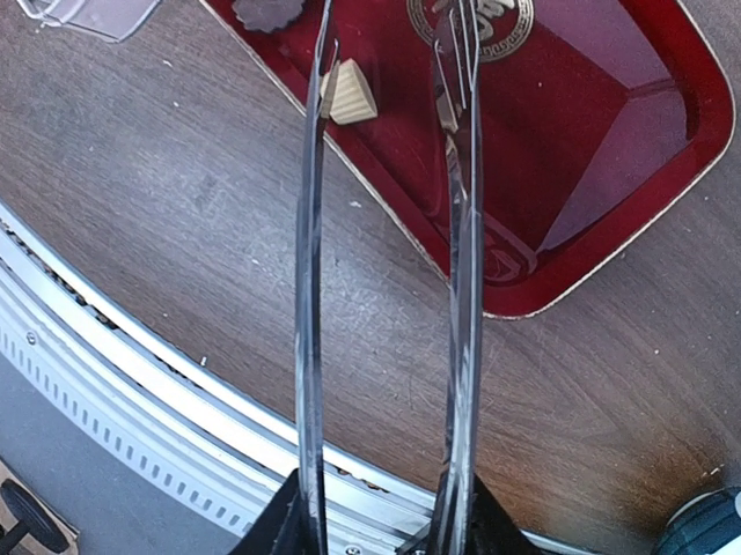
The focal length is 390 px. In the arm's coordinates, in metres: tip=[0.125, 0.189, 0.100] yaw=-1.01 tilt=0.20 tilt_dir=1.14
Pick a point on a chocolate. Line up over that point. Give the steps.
Chocolate: pixel (266, 16)
Where the gripper would land: (403, 341)
Error right in the image ≈ -0.051 m
Error up in the image ≈ 0.144 m
Image right, in the arm's axes = (cos(yaw), sin(yaw)) = (cos(-1.01), sin(-1.01)) = (0.532, -0.847)
Image up, in the arm's axes = (-sin(yaw), cos(yaw)) = (0.847, 0.532)
Move = error right × image right + error up × image up = -0.051 × (0.532, -0.847) + 0.144 × (0.847, 0.532) = (0.095, 0.120) m
Goal = tip + move = (0.125, 0.189) + (0.095, 0.120) = (0.220, 0.309) m
Length of the move = √(0.095² + 0.120²) = 0.153 m
Lined up already (within 0.02 m)? 0.153 ≥ 0.02, so no
